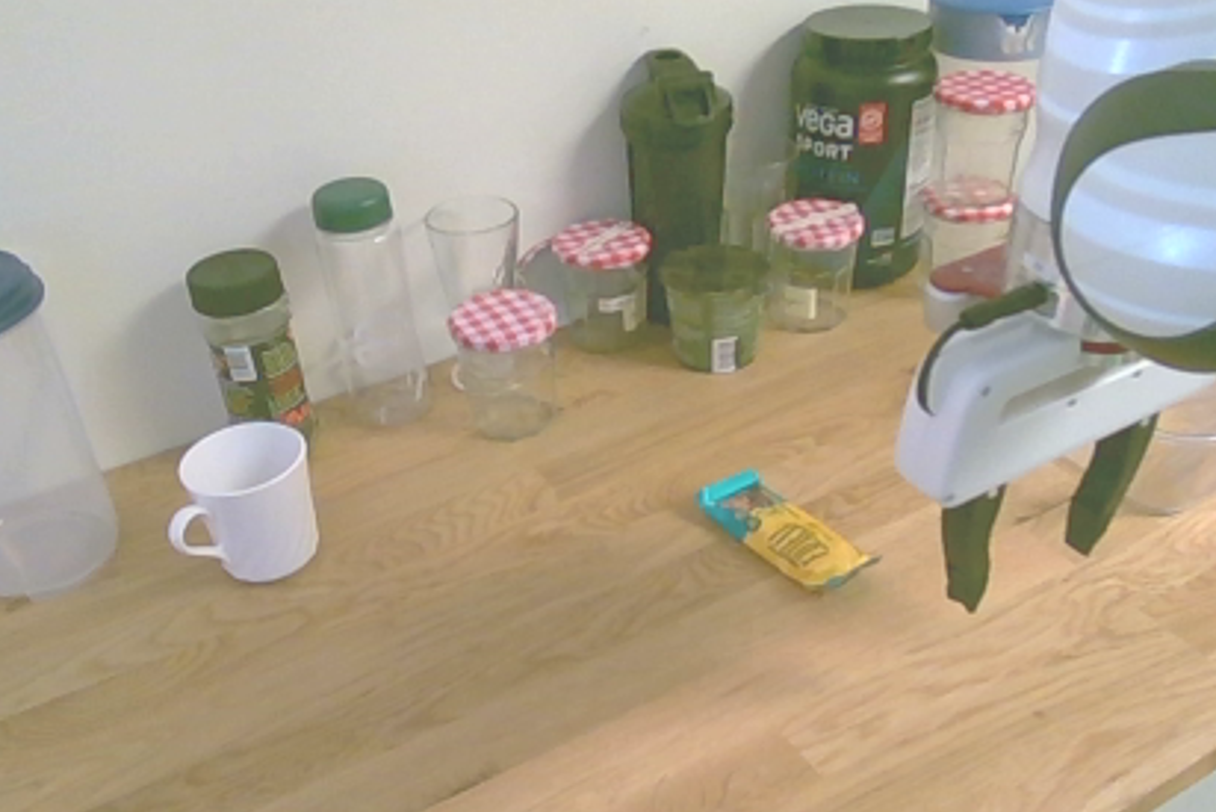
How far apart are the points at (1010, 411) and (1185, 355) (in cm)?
14.3
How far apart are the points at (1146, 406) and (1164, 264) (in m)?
0.242
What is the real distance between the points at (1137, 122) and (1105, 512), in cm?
31.9
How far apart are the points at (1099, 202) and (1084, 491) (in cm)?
30.2
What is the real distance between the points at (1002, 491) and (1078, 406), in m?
0.054
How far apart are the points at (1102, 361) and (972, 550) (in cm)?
11.3
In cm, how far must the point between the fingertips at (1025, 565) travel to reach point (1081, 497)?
4.9
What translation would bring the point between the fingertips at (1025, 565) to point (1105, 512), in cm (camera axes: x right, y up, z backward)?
4.0, 3.0, 1.0
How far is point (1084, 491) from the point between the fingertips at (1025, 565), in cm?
5.2
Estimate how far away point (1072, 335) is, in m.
0.519
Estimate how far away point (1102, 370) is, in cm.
54.9
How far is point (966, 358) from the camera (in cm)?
50.5
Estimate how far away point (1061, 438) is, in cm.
55.7
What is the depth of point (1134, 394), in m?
0.569
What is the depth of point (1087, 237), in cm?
38.3
